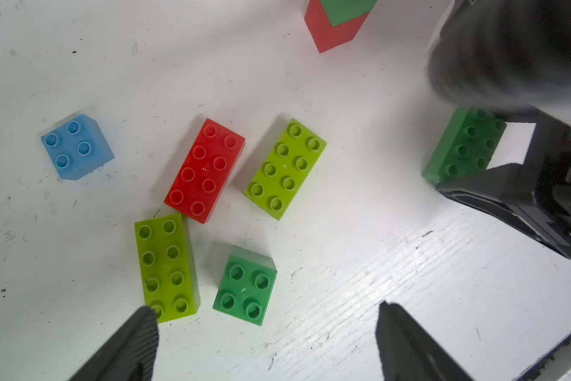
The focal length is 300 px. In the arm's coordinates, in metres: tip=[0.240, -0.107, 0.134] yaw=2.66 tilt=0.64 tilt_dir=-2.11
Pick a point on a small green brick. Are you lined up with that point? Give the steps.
Small green brick: at (245, 286)
Where the gripper would land if it went straight down: (265, 266)
Gap right in the picture ≈ -0.013 m
Gap up in the picture ≈ -0.010 m
Picture right, in the arm's axes = (cos(yaw), sin(yaw)) = (cos(2.66), sin(2.66)) = (-0.886, 0.463)
Picture up, in the arm's axes = (-sin(yaw), cos(yaw)) = (-0.463, -0.886)
Move = gap right × picture right + gap up × picture up = -0.013 × (-0.886, 0.463) + (-0.010) × (-0.463, -0.886) = (0.016, 0.003) m
Goal = tip + move = (0.240, -0.107) + (0.016, 0.003) = (0.256, -0.104) m
Length of the move = √(0.016² + 0.003²) = 0.016 m
Lined up (within 0.02 m)? 0.016 < 0.02, so yes
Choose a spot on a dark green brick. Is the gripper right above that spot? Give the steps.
Dark green brick: at (463, 147)
Where the gripper would land if it went straight down: (265, 266)
Gap right in the picture ≈ 0.145 m
Gap up in the picture ≈ 0.075 m
Picture right, in the arm's axes = (cos(yaw), sin(yaw)) = (cos(2.66), sin(2.66)) = (-0.886, 0.463)
Picture up, in the arm's axes = (-sin(yaw), cos(yaw)) = (-0.463, -0.886)
Move = gap right × picture right + gap up × picture up = 0.145 × (-0.886, 0.463) + 0.075 × (-0.463, -0.886) = (-0.163, 0.001) m
Goal = tip + move = (0.240, -0.107) + (-0.163, 0.001) = (0.077, -0.106) m
Length of the move = √((-0.163)² + 0.001²) = 0.163 m
Lined up (within 0.02 m)? 0.163 ≥ 0.02, so no
